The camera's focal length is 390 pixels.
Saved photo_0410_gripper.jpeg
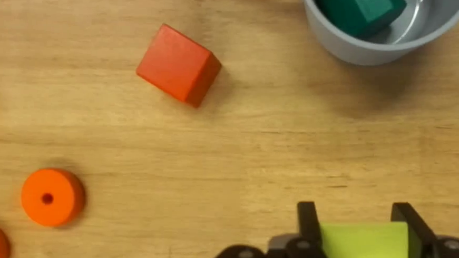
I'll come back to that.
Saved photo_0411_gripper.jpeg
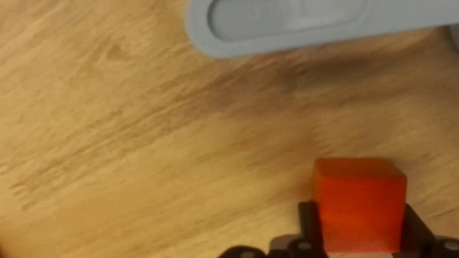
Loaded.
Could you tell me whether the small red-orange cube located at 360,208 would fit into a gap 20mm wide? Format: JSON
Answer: {"answer": false}
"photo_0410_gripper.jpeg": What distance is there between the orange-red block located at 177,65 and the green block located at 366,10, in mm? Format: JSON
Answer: {"answer_mm": 105}
